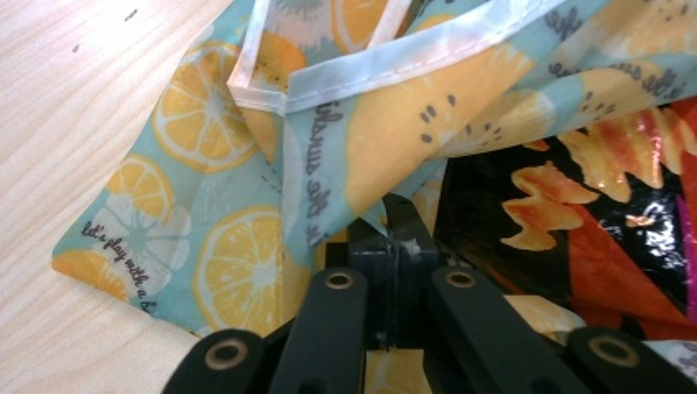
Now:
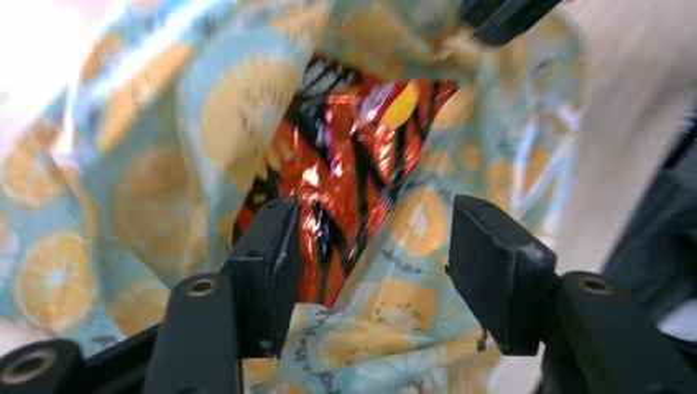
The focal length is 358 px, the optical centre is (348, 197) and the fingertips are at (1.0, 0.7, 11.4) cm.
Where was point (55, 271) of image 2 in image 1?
[258, 264]
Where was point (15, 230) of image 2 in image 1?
[183, 204]
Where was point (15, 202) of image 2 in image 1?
[179, 161]
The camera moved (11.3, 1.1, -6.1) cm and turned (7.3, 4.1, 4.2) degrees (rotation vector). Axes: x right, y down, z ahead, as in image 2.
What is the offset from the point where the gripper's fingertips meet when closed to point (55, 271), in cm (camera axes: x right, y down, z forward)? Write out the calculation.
Match in image 1: (258, 264)
Lens distortion: small
Corrected for the turn = (258, 264) rotated by (-7.3, -4.1, -4.2) degrees = (234, 322)
Shift in x = 234 − 55 = 179 px
Pixels from centre = 234 − 348 = -114 px
Depth = (focal length × move right − pixels from centre × move ahead) ÷ shift = (358 × 11.3 − (-114) × (-6.1)) ÷ 179 = (4045.4 − 695.4) ÷ 179 = 3350 ÷ 179 = 18.7 cm
Right of the camera ≈ -15.5 cm
Down from the camera ≈ 4.0 cm
Offset = (right, down, depth) − fingertips = (-15.5, 4.0, 18.7) − (1.0, 0.7, 11.4) = (-16.5, 3.3, 7.3) cm
Between the fingers? no
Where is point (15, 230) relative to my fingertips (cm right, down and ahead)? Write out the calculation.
Match in image 1: (183, 204)
Lens distortion: small
Corrected for the turn = (183, 204) rotated by (-7.3, -4.1, -4.2) degrees = (151, 265)
Shift in x = 151 − 15 = 136 px
Pixels from centre = 151 − 348 = -197 px
Depth = (focal length × move right − pixels from centre × move ahead) ÷ shift = (358 × 11.3 − (-197) × (-6.1)) ÷ 136 = (4045.4 − 1201.7) ÷ 136 = 2843.7 ÷ 136 = 20.9 cm
Right of the camera ≈ -19.6 cm
Down from the camera ≈ 2.0 cm
Offset = (right, down, depth) − fingertips = (-19.6, 2.0, 20.9) − (1.0, 0.7, 11.4) = (-20.6, 1.3, 9.5) cm
Between the fingers? no
